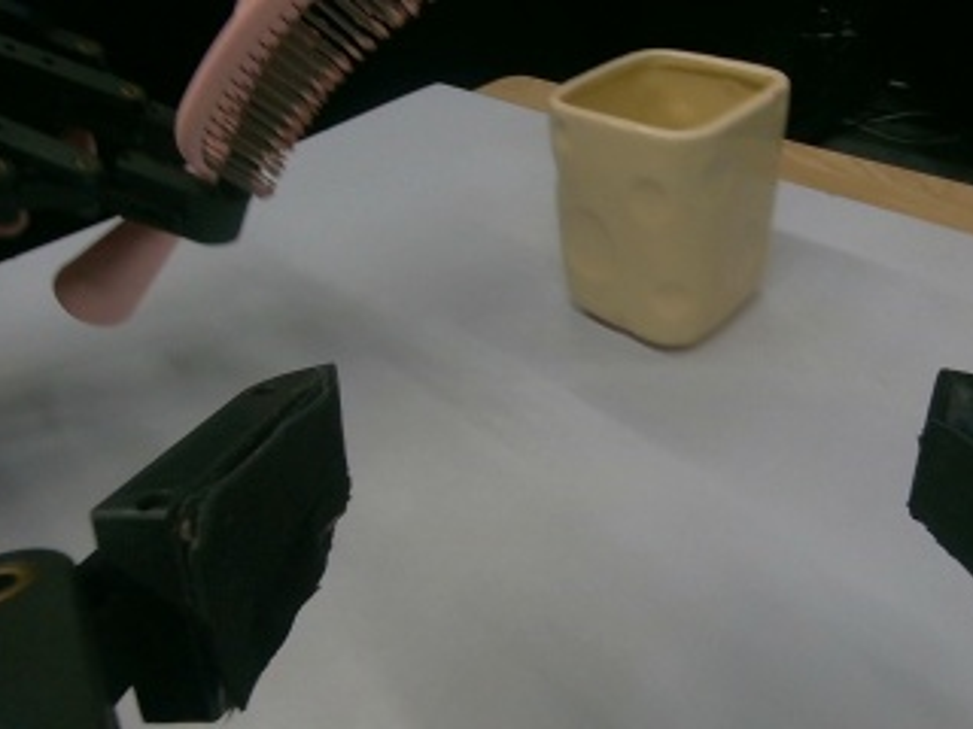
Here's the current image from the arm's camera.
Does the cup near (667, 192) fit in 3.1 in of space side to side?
no
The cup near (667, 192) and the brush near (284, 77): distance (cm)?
14.0 cm
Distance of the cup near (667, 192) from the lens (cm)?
25.8 cm
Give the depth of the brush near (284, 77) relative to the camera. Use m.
0.185 m
